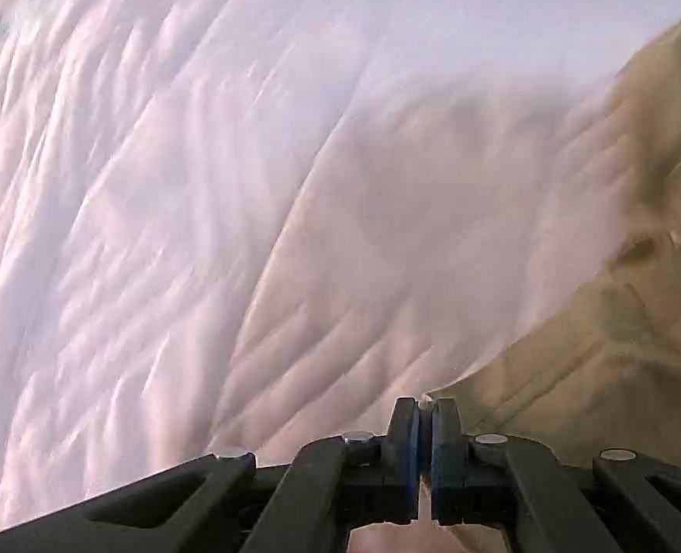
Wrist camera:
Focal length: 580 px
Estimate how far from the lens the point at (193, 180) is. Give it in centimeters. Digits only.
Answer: 33.3
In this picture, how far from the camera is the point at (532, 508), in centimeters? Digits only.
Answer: 7.5
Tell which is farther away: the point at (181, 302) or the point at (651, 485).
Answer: point at (181, 302)
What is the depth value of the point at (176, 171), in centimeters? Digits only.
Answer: 33.7
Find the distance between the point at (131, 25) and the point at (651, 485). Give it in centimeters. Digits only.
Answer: 46.1
